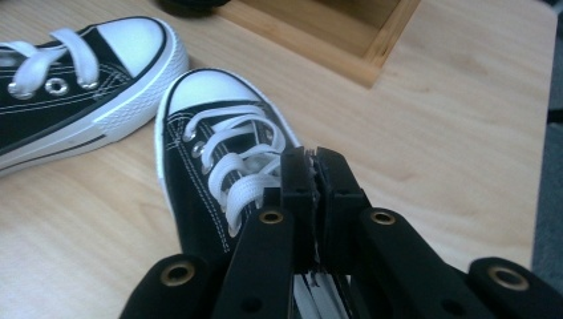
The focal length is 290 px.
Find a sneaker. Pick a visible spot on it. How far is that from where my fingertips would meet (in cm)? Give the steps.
Where the fingertips would meet: at (303, 176), depth: about 11.2 cm
Sneaker: at (85, 83), depth: about 17.5 cm
Forward = object depth - fingertip depth = 17.5 - 11.2 = 6.3 cm
Right of the fingertips: about -12.8 cm
Down from the fingertips: about -5.3 cm
Straight-line distance = sqrt(forward^2 + right^2 + down^2) = sqrt(6.3^2 + (-12.8)^2 + (-5.3)^2) = 15.2 cm
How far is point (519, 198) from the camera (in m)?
0.225
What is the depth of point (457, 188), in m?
0.223
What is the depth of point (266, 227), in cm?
6.9
